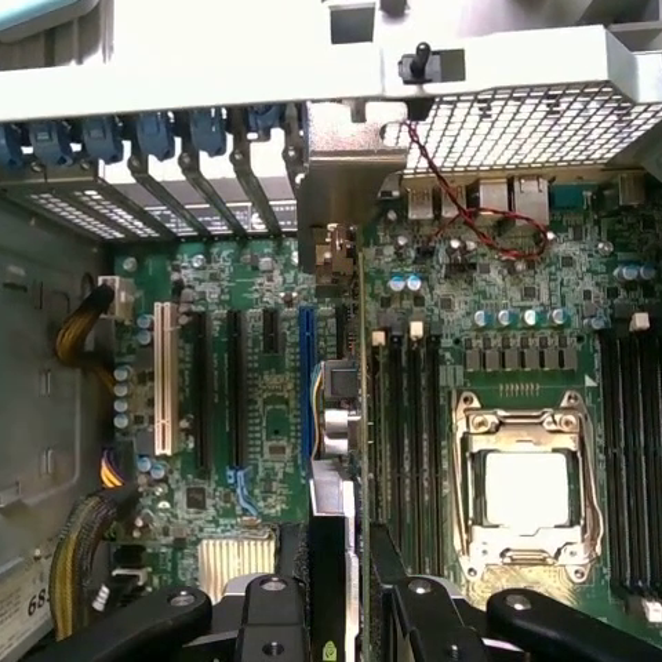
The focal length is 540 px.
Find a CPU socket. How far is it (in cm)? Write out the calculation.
Position in the image: (523, 462)
Opposite edges: (526, 410), (528, 565)
Size in pixels = sqrt((528 - 526)^2 + (565 - 410)^2) = 155 px
Real size: about 8.3 cm
Depth = focal length * real size / size in pixels = 540 * 8.3 / 155 = 28.9 cm
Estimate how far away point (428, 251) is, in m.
0.291
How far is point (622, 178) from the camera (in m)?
0.276
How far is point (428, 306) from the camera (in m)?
0.306
